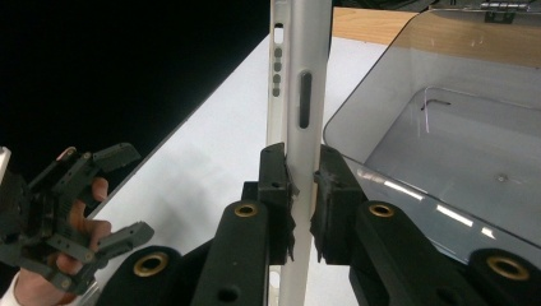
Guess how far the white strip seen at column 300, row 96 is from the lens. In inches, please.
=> 3.1
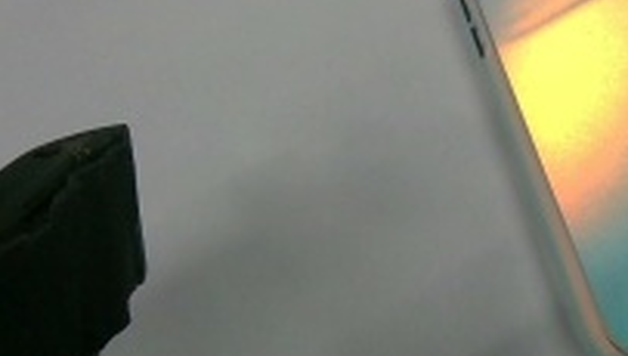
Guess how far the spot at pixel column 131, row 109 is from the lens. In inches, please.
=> 7.9
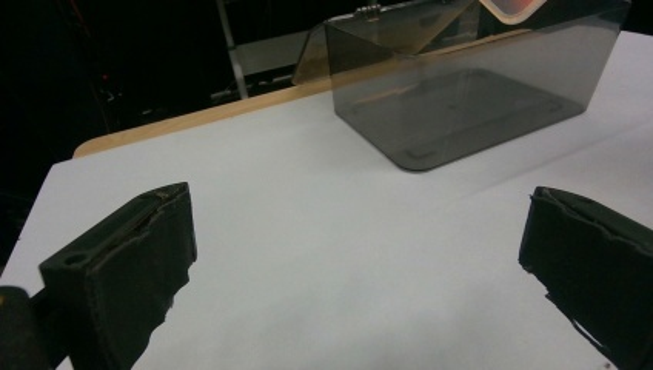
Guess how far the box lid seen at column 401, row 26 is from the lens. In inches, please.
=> 15.2
